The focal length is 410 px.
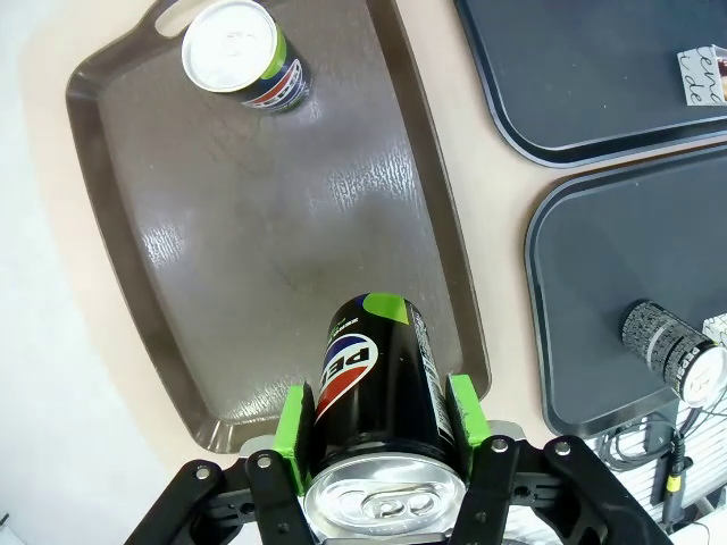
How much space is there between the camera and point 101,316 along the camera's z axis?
0.362 meters

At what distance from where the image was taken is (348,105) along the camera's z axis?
292 mm

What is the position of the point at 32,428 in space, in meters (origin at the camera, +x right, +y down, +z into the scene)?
(-0.486, 0.221, 0.434)

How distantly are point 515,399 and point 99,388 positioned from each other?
45.0 cm

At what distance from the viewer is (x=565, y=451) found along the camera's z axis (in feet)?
0.335

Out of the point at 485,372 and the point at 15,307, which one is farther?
the point at 15,307

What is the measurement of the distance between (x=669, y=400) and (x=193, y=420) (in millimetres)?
515

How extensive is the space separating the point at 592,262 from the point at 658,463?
0.580m

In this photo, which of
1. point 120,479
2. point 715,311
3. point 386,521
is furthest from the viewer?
point 120,479

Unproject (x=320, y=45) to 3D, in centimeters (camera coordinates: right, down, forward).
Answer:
(-3.3, -17.7, 27.9)

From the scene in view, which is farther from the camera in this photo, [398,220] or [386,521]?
[398,220]

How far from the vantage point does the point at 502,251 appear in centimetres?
32.5

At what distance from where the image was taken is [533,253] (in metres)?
0.322

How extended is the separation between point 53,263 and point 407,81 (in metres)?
0.388

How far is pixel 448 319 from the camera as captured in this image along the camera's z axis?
339mm

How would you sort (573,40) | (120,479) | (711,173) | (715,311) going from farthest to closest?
(120,479)
(715,311)
(711,173)
(573,40)

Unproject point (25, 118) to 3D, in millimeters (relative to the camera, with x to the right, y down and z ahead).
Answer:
(-353, -167, 301)

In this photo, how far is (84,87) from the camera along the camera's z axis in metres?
0.278

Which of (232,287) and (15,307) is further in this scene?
(15,307)

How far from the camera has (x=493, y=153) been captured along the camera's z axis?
0.993 ft

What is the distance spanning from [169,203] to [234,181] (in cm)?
6.3

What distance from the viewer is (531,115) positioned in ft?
0.950

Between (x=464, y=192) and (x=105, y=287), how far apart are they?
344mm
